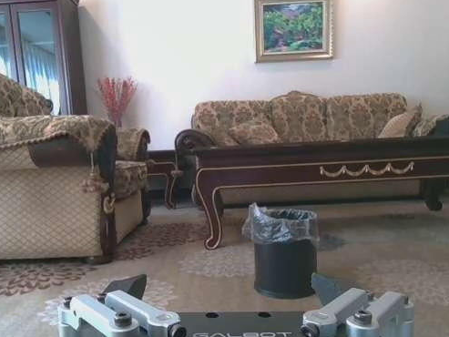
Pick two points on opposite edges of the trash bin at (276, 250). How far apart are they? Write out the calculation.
Physical size ≈ 20.5 cm
Edges: (254, 250), (316, 252)
Size in the image = √((316 - 254)² + (252 - 250)²) = 62 px
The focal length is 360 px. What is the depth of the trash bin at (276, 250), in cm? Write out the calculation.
Distance = focal length × physical size / size in the image = 360 × 20.5 / 62 = 119.0 cm
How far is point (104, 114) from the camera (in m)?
3.696
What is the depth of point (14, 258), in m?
1.659
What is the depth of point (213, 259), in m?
1.674
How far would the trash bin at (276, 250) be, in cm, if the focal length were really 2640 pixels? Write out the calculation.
Distance = focal length × physical size / size in the image = 2640 × 20.5 / 62 = 872.9 cm
